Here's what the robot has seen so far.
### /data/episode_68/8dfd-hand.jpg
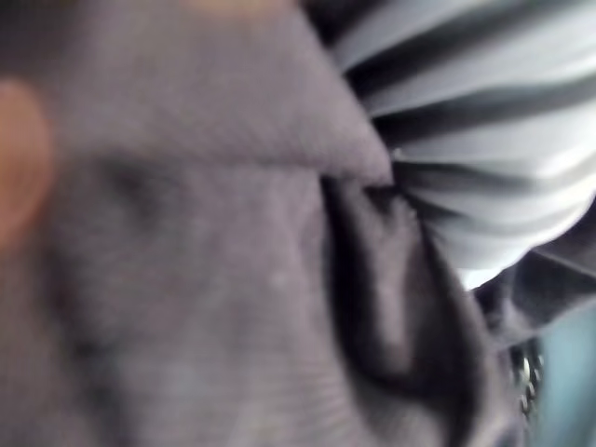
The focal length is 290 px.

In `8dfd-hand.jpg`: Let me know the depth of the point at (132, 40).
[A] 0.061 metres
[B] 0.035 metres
A
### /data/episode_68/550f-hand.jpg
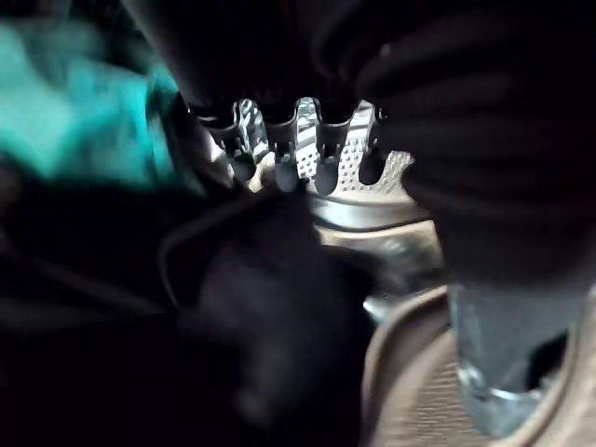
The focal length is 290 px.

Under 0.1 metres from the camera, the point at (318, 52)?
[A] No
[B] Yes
B
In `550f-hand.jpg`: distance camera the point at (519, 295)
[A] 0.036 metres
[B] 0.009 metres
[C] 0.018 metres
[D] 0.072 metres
D
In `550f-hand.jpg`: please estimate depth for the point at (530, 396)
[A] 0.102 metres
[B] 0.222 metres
A
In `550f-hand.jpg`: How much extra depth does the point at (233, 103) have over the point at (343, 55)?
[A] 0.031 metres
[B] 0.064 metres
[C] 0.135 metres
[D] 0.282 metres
A
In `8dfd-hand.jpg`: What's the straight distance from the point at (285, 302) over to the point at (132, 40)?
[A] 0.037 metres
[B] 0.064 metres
B
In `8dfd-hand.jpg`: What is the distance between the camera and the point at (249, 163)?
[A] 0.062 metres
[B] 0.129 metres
A
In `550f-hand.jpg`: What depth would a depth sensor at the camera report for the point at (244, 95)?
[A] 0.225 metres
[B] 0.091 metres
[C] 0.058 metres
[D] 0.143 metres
B
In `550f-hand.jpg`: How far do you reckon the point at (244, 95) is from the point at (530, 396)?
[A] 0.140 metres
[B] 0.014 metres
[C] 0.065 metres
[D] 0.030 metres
A
